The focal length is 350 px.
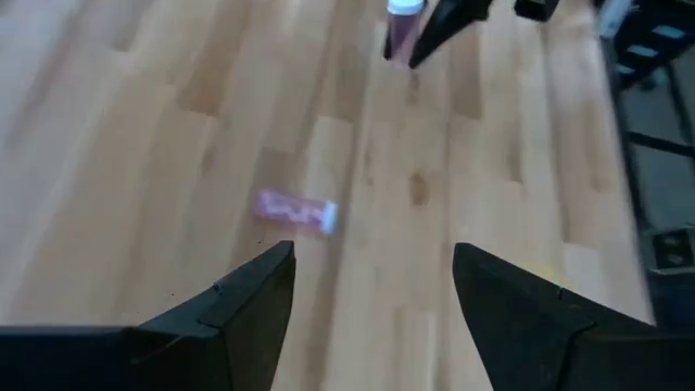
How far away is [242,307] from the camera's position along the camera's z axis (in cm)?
6.5

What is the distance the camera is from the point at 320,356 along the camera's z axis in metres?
0.268

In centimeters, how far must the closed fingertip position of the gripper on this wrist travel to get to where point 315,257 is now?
19.1

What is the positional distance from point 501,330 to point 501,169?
1.047 feet

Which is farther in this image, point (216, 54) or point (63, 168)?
point (216, 54)

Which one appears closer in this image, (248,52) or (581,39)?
(248,52)

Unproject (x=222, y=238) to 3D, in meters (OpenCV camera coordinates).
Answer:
(-0.103, 0.032, 0.282)

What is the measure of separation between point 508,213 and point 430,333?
0.147 m

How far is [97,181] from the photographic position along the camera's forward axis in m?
0.275

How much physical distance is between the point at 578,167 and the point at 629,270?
11.9 centimetres

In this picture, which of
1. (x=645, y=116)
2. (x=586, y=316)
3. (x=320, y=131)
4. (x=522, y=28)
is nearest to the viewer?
(x=586, y=316)

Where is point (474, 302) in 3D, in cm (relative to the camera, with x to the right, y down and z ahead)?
(3.3, 2.8, 9.3)

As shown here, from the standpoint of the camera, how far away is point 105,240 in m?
0.262

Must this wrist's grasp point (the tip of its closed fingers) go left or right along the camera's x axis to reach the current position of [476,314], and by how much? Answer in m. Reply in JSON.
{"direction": "right", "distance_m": 0.023}

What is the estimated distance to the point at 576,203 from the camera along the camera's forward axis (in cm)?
37.6

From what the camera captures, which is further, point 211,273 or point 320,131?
point 320,131

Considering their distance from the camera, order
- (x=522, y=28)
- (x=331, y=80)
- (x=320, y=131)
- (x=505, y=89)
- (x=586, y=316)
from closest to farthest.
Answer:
(x=586, y=316)
(x=320, y=131)
(x=331, y=80)
(x=505, y=89)
(x=522, y=28)

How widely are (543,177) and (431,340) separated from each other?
217 millimetres

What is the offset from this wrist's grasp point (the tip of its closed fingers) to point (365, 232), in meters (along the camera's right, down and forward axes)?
(0.003, 0.011, 0.201)

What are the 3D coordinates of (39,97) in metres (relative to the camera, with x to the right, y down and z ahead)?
(-0.256, -0.084, 0.288)

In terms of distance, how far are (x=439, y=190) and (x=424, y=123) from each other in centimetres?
7.5

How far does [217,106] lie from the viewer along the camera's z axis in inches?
12.63

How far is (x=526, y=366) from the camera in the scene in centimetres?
7.3

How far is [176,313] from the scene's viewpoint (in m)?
0.062

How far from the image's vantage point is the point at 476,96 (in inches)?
15.66

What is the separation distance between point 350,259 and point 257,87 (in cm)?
18.5

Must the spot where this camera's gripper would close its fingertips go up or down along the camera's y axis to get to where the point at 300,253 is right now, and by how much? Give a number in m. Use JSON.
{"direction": "down", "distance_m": 0.026}
